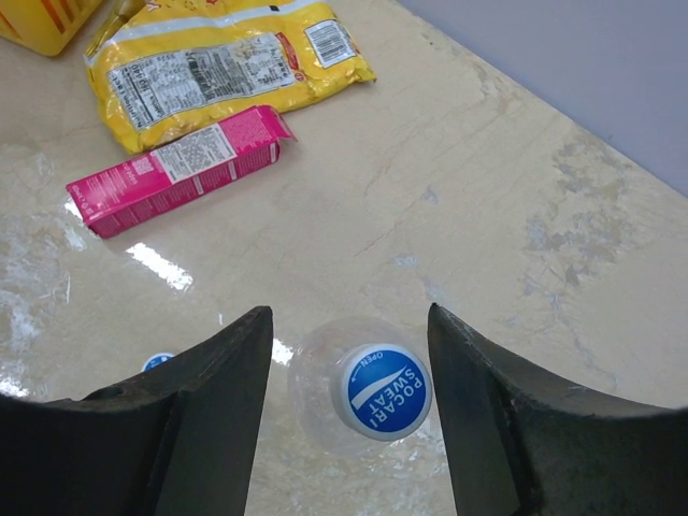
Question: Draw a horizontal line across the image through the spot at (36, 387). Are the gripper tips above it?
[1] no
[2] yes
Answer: 2

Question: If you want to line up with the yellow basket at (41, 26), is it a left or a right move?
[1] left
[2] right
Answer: 1

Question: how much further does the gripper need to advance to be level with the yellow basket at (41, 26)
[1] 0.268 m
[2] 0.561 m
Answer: 1

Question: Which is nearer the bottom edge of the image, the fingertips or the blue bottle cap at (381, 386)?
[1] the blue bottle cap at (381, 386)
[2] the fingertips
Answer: 1

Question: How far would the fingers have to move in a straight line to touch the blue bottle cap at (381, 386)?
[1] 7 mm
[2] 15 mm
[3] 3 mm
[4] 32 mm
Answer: 4

